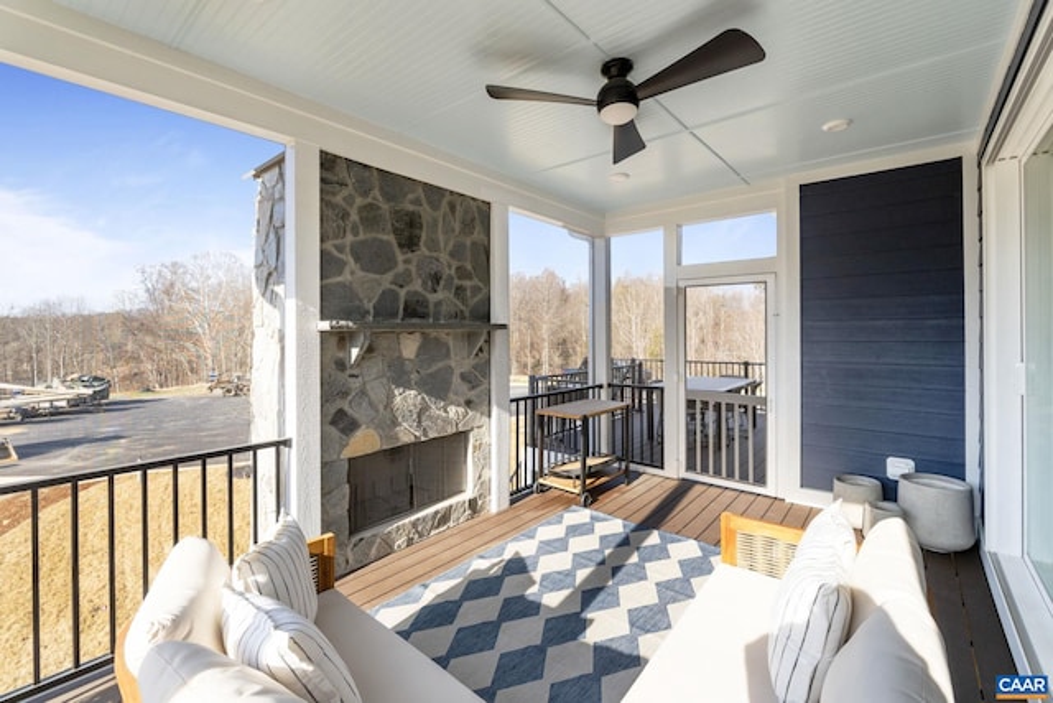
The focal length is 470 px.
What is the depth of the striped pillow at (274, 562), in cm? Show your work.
Edge pixels: (290, 516), (290, 609)
Physical span ~ 30.1 cm
Span in the image = 609 - 516 = 93 px
Distance = focal length * physical span / span in the image = 470 * 30.1 / 93 = 152.1 cm
